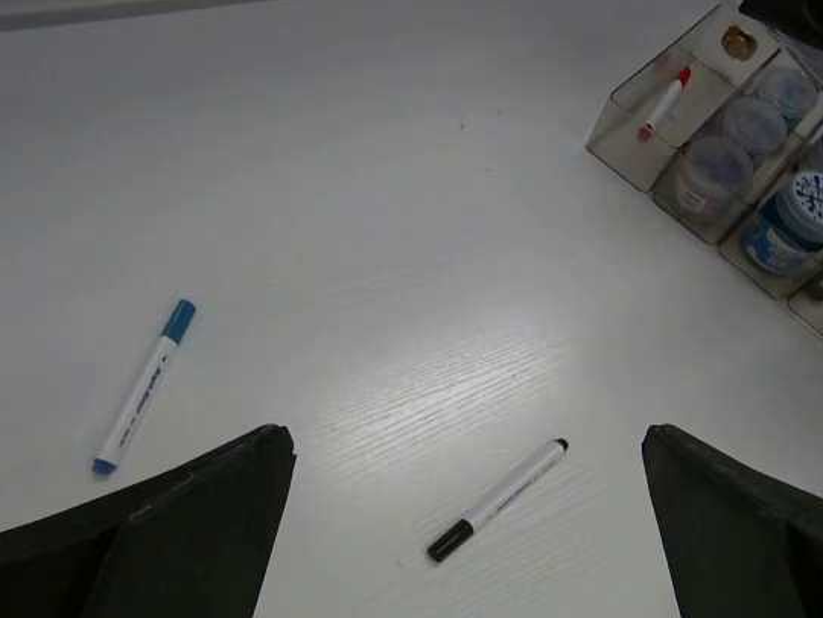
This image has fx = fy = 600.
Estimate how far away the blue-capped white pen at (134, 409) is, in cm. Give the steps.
Actual size: about 12.1 cm
Opposite edges: (100, 474), (191, 302)
Apparent size = sqrt((191 - 100)^2 + (474 - 302)^2) = 195 px
Distance from the camera = focal length * actual size / apparent size = 600 * 12.1 / 195 = 37.2 cm
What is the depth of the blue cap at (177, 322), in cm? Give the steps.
Actual size: about 2.8 cm
Opposite edges: (170, 338), (188, 302)
Apparent size = sqrt((188 - 170)^2 + (338 - 302)^2) = 40 px
Distance from the camera = focal length * actual size / apparent size = 600 * 2.8 / 40 = 42.0 cm
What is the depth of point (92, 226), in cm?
41.4
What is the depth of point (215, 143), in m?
0.467
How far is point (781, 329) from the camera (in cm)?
52.5
